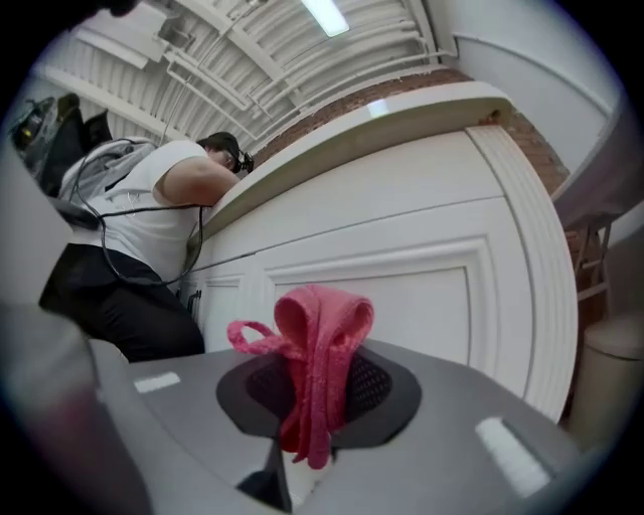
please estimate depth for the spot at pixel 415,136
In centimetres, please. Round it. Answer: Around 13 centimetres
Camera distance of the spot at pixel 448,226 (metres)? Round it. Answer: Around 0.10 metres
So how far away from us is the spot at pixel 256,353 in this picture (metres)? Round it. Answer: Around 0.07 metres
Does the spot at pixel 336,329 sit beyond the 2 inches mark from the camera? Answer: Yes
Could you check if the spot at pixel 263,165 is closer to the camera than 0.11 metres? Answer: No
